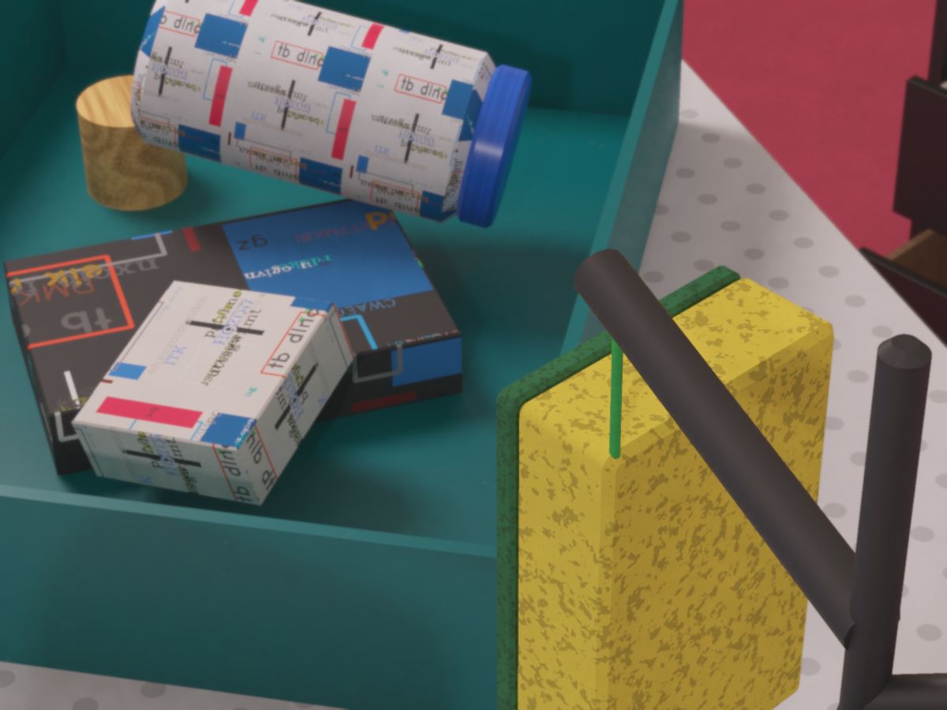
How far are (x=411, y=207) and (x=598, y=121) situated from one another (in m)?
0.17

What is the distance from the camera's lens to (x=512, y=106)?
0.93m

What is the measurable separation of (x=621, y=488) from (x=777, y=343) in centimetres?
5.3

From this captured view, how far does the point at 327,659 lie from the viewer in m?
0.78

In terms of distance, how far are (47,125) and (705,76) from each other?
65.52 inches

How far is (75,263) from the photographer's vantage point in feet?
3.10

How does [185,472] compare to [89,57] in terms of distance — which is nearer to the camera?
[185,472]

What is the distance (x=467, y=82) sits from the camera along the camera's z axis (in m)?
0.93

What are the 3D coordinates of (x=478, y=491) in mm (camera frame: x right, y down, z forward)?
(2, 50, 873)

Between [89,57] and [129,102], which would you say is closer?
[129,102]

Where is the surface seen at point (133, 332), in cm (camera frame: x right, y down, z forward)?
(-13.0, -0.9, 90.7)

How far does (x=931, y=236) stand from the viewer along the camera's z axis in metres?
2.18

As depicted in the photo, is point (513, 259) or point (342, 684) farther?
point (513, 259)

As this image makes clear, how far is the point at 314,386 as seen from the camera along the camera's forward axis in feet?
2.79

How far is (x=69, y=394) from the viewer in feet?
2.87

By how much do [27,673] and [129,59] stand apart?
1.344ft

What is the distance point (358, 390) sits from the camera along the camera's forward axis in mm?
904
